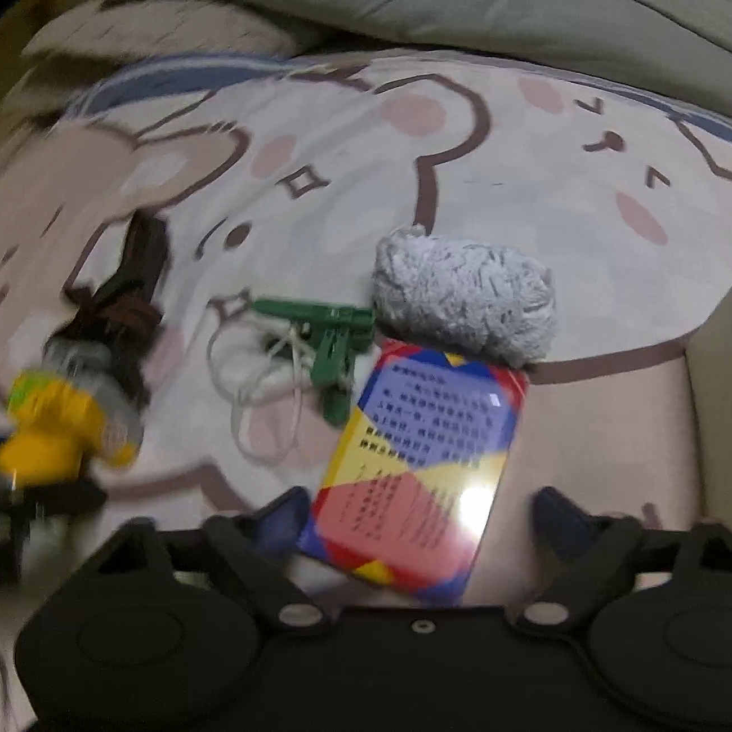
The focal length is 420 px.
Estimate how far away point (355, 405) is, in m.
0.153
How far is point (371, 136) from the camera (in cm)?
24.6
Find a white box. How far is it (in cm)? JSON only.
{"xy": [722, 406], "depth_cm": 14.3}
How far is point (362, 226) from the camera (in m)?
0.217
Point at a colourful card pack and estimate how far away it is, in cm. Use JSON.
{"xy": [418, 467], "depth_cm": 14.0}
